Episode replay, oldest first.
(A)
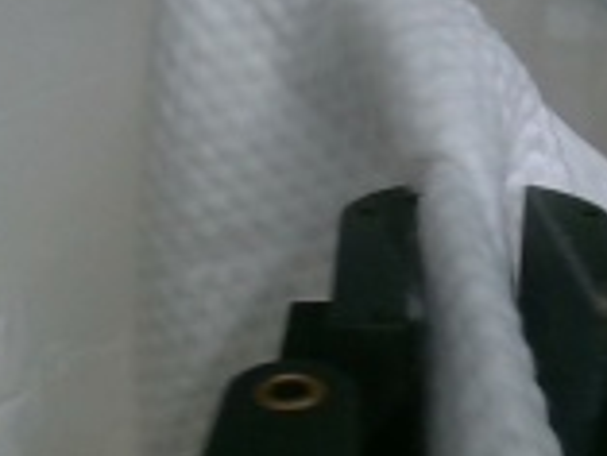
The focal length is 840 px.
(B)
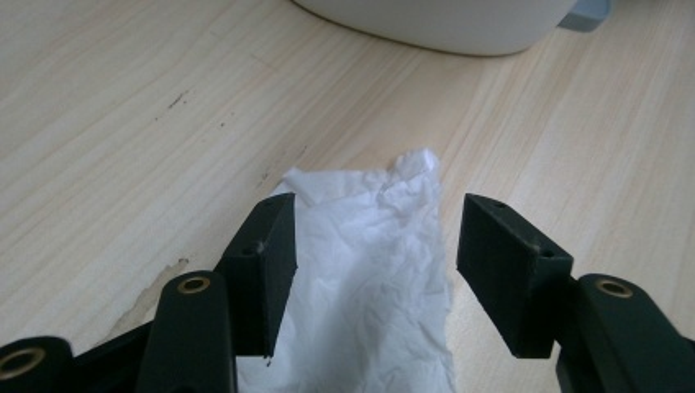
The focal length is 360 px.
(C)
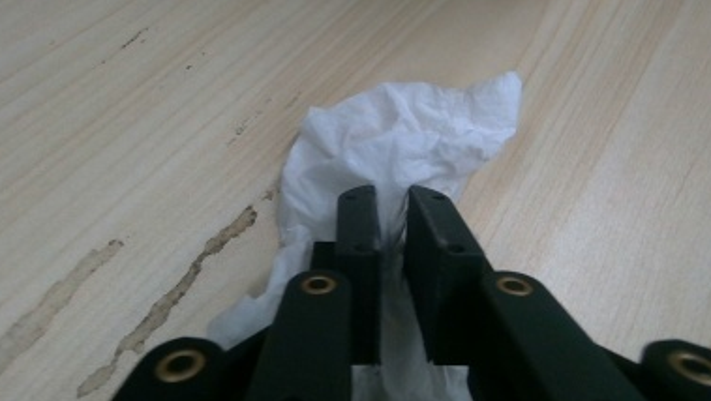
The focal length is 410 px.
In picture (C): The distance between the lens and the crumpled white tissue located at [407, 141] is 104 mm.
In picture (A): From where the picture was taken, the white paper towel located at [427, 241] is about 95 mm away.
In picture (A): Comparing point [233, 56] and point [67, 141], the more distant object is point [67, 141].
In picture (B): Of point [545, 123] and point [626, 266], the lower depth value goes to point [626, 266].
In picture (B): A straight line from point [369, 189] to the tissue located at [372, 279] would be 37 mm long.
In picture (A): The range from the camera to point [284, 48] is 159 mm.
